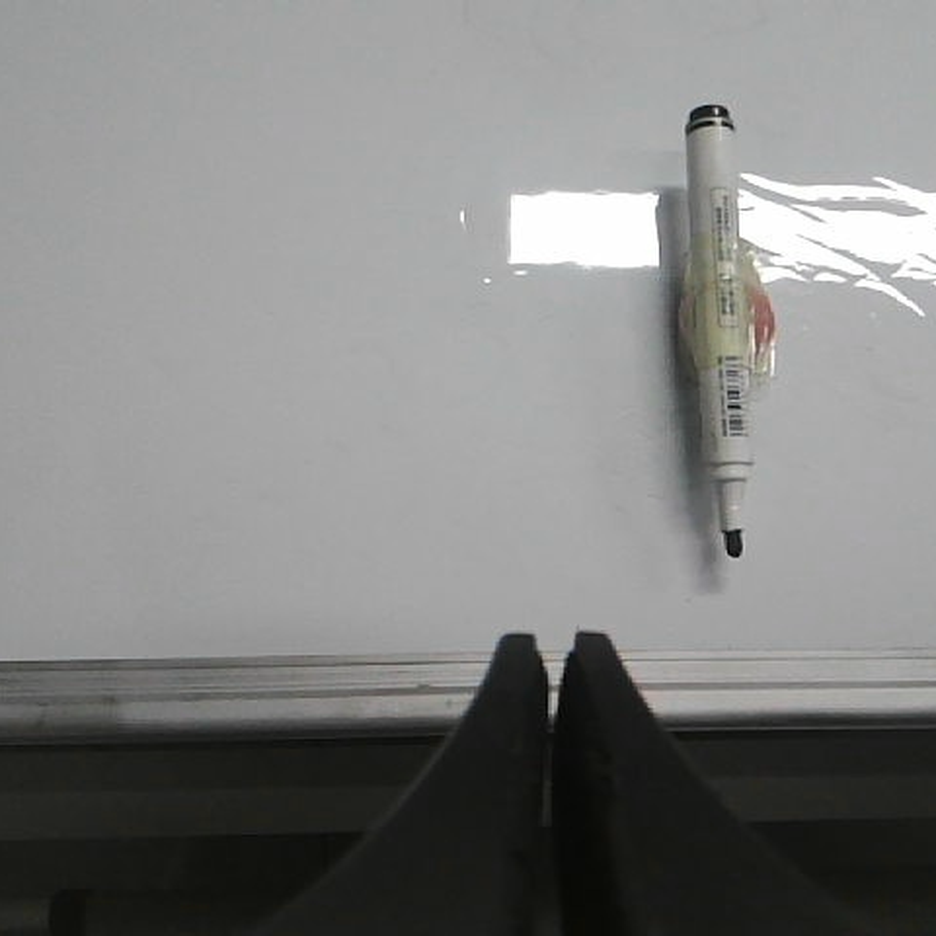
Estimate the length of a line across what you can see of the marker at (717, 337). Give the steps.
Real span ~ 12.5 cm
Endpoints: (717, 106), (717, 517)
Span in the image = 517 - 106 = 411 px
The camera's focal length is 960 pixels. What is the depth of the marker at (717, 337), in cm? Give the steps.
Distance = focal length * real span / span in the image = 960 * 12.5 / 411 = 29.2 cm
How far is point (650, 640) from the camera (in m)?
0.28
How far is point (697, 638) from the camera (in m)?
0.28
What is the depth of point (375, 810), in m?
0.27
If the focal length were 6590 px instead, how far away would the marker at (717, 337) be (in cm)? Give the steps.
Distance = focal length * real span / span in the image = 6590 * 12.5 / 411 = 200.4 cm
